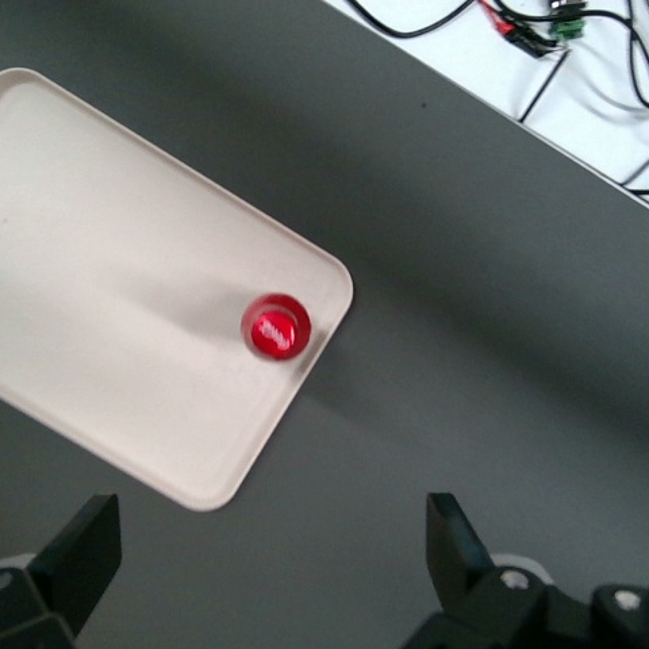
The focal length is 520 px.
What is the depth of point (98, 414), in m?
0.483
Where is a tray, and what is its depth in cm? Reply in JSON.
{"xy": [64, 264], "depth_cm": 47.6}
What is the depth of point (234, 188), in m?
0.484
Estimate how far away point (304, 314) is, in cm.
38.3
